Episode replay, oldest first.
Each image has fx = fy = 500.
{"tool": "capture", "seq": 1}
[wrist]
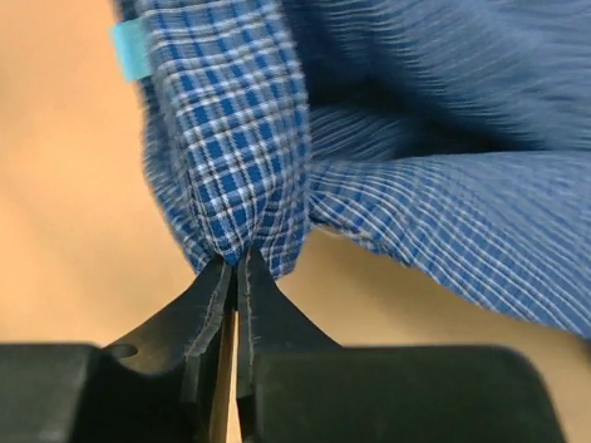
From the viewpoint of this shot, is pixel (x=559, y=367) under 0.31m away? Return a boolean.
false
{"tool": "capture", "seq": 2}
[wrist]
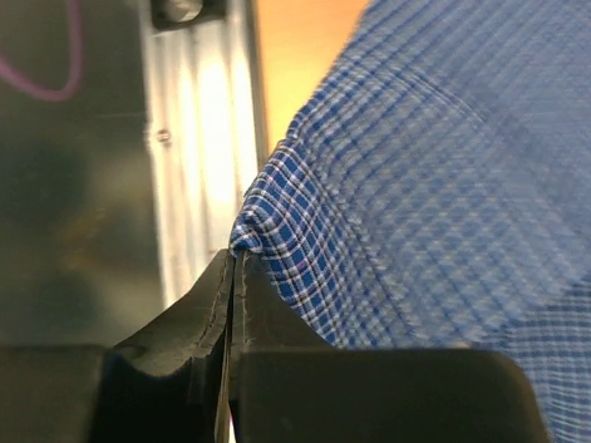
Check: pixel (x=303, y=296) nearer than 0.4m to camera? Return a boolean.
true
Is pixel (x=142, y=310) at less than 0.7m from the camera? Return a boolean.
true
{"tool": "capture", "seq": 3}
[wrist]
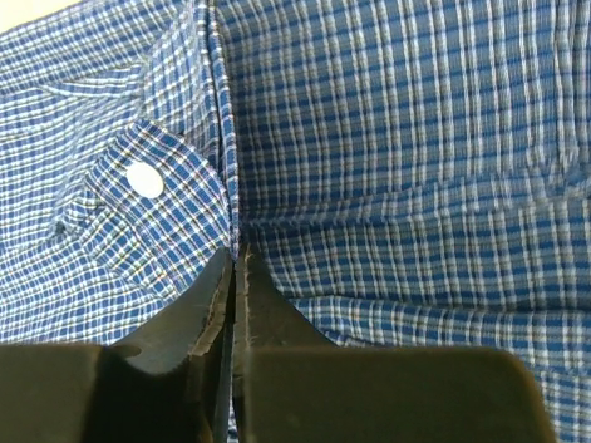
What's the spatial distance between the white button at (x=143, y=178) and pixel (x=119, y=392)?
0.160m
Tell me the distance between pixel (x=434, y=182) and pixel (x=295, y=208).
0.054m
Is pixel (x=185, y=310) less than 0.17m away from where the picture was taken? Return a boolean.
true
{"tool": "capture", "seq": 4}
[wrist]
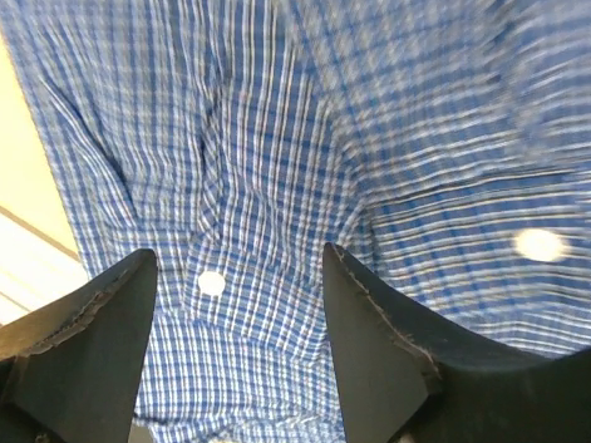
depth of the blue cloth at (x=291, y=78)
0.189m
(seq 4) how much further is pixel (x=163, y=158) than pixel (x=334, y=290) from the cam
0.096m
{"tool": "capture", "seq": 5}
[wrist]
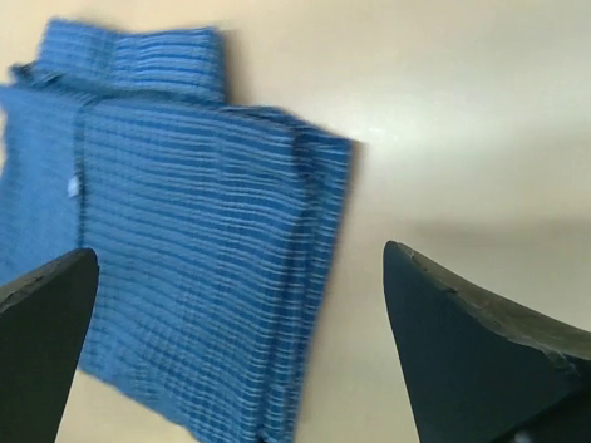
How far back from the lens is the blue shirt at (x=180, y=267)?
0.303m
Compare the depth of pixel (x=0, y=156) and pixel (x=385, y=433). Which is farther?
pixel (x=0, y=156)
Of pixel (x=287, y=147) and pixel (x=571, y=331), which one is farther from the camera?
pixel (x=287, y=147)
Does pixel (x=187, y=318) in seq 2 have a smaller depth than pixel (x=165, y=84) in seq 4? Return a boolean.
true
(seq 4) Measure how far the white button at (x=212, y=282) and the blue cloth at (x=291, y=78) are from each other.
0.117m
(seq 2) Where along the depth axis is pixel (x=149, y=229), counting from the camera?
0.395m
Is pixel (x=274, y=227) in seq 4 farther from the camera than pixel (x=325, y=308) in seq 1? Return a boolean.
false
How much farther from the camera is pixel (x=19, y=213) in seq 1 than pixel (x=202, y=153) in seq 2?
0.076m
